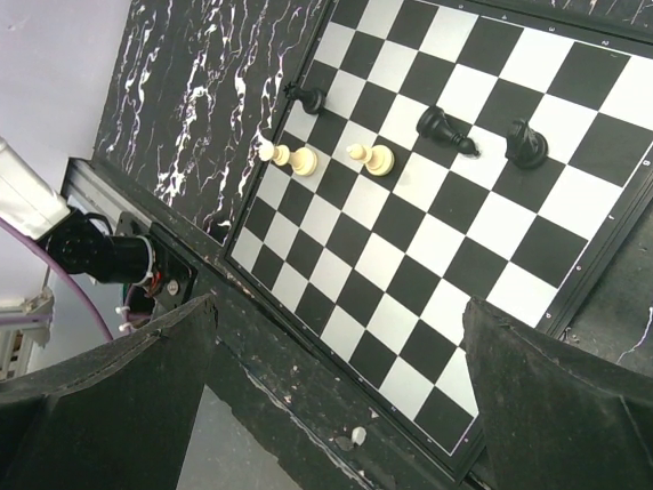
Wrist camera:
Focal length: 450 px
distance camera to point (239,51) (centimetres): 52
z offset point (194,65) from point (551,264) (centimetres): 30
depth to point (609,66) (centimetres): 26
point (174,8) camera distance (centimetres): 61
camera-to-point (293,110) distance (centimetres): 43
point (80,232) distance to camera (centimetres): 51
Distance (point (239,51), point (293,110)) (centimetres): 15
